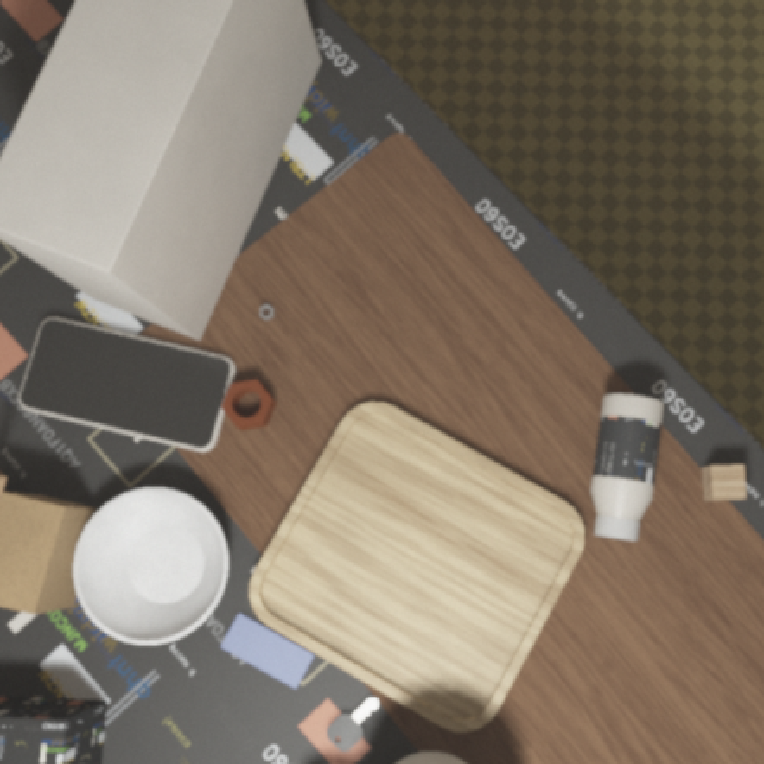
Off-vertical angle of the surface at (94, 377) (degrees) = 90
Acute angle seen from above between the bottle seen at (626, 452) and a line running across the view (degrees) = 80
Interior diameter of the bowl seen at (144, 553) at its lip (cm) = 9.9
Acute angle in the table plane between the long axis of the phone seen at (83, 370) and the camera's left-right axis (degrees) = 14
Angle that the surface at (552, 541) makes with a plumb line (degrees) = 90
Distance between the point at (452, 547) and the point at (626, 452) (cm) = 14.0
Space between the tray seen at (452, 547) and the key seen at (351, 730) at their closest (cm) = 0.7
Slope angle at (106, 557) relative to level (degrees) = 51
